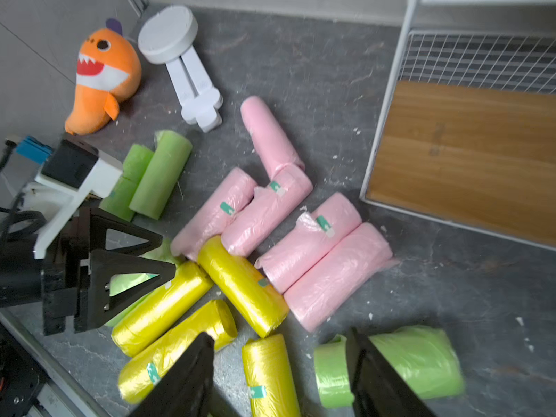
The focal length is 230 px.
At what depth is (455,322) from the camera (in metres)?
0.253

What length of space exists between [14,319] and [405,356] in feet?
1.976

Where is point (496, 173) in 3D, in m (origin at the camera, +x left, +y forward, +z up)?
(-0.267, 0.278, 0.039)

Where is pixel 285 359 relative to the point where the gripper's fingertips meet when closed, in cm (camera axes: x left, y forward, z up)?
(-0.6, 16.6, -10.7)

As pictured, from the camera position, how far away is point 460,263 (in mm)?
269

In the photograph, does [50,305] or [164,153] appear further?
[164,153]

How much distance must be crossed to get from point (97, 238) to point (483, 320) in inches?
16.74

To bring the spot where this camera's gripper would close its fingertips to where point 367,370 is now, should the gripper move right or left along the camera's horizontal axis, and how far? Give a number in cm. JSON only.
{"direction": "right", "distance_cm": 2.4}

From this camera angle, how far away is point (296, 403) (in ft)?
0.822

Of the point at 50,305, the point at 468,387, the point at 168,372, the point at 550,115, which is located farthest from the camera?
the point at 550,115

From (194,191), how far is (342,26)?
38.4 cm

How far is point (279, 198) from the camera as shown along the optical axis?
0.299 meters

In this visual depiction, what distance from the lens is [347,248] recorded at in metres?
0.264

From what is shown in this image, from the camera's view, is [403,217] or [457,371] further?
[403,217]

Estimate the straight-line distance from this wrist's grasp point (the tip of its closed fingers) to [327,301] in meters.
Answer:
0.173

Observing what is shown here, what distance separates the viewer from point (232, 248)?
0.294 metres

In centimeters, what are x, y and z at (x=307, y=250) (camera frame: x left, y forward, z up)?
(-3.5, 27.1, -4.5)

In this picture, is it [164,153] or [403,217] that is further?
[164,153]

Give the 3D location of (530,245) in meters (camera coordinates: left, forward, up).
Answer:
(-0.288, 0.258, -0.039)

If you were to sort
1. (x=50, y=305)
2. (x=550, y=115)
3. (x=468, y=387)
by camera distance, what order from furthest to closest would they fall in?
(x=550, y=115)
(x=468, y=387)
(x=50, y=305)

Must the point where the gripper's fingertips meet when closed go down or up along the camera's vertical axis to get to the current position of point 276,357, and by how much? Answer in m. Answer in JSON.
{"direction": "down", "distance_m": 0.101}

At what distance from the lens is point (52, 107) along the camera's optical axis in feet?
1.923

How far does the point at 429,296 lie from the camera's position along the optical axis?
266 millimetres

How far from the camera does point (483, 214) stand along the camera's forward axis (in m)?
0.269

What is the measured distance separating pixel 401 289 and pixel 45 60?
84.6cm

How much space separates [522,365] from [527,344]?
2.0cm

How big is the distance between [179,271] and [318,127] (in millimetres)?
282
